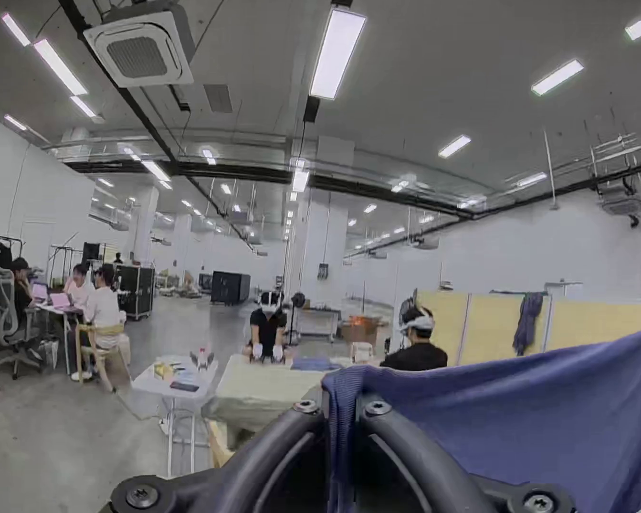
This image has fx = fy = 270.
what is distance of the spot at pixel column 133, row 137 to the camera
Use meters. 5.16 metres from the camera.
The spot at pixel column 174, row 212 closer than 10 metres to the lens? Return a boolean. True
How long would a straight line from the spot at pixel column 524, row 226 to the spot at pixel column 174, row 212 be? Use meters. Estimated: 10.97 metres.
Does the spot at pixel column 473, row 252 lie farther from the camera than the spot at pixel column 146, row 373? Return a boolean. True
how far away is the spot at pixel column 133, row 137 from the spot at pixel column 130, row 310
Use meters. 4.00 metres or so.
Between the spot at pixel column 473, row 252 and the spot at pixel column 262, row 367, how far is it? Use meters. Roughly 8.73 metres.
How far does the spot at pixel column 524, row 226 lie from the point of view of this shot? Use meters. Maybe 6.86 metres.
